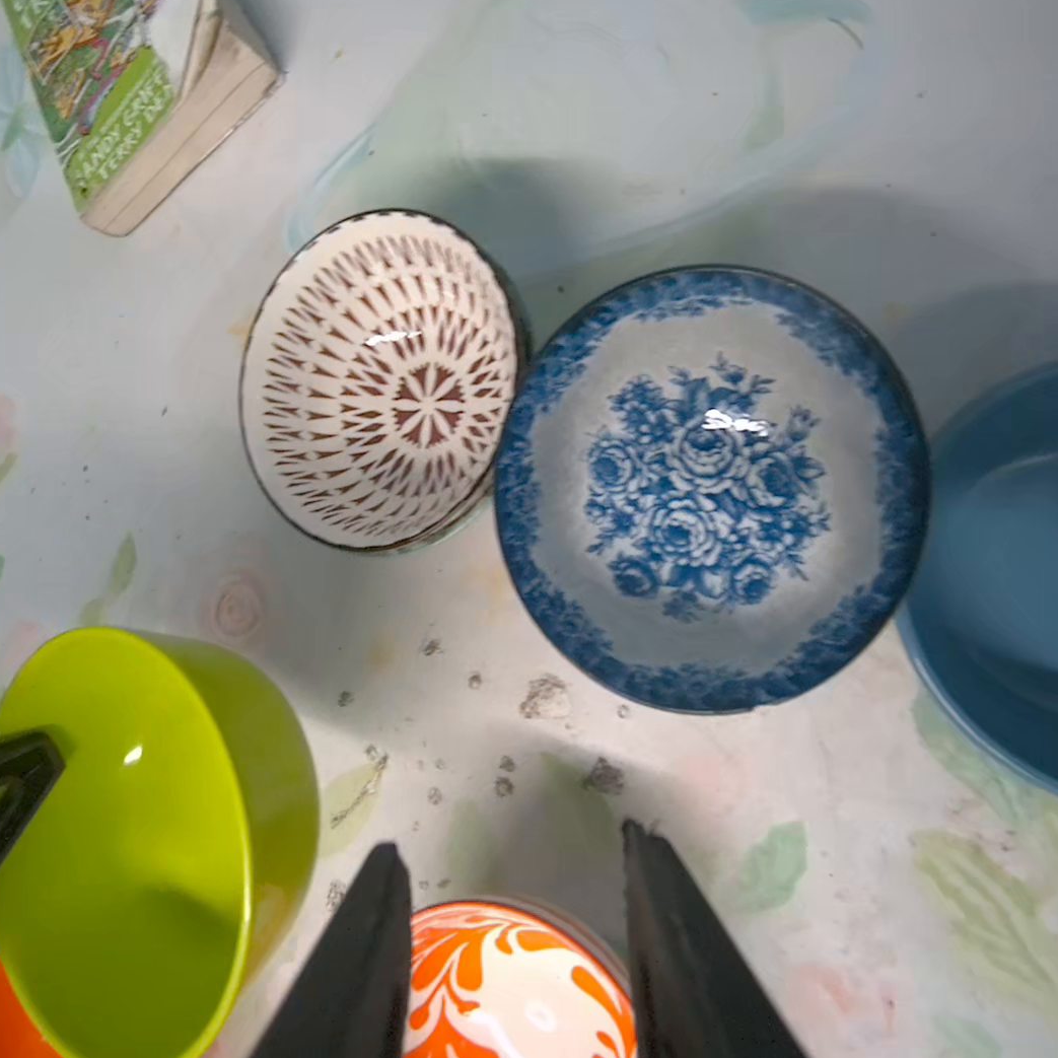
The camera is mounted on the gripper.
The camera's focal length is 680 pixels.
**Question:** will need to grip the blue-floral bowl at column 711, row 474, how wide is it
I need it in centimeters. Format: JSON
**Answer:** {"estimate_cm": 11.7}

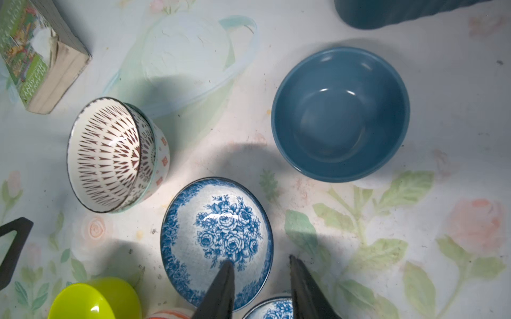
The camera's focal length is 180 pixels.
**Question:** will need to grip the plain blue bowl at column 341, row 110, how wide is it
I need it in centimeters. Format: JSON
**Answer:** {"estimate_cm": 11.7}

